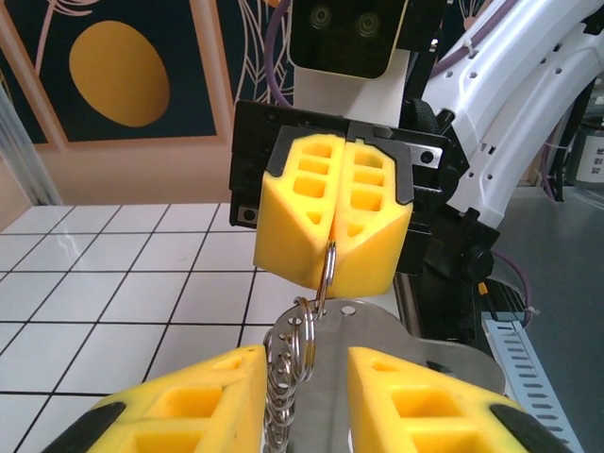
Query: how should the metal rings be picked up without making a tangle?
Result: grip the top ring firmly and lift slowly so the rest can hang freely.
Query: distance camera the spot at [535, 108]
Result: Approximately 34.1 cm
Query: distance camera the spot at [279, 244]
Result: Approximately 11.7 cm
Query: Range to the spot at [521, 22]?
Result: Approximately 28.4 cm
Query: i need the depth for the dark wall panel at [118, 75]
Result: Approximately 66.1 cm
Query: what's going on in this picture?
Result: a robot arm with yellow gripper fingers is holding a string of linked metal rings near a white tiled surface, with another pair of yellow fingers in the foreground.
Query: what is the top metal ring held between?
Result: the other robot arm's yellow fingers
